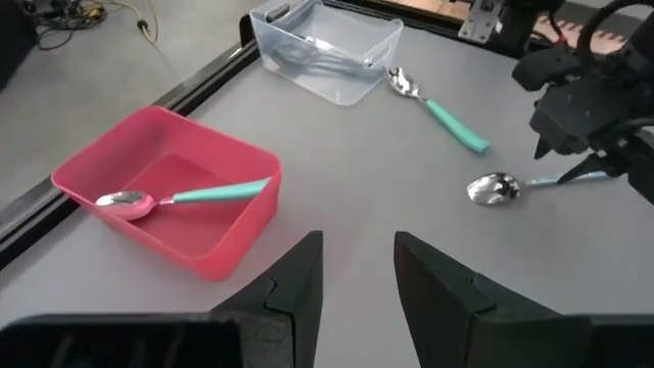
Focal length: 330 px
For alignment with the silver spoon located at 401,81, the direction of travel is right.
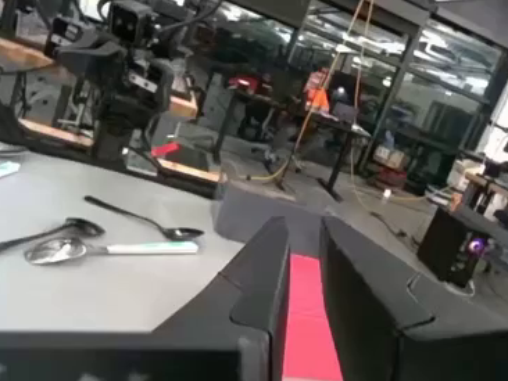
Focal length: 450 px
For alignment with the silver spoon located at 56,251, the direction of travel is left.
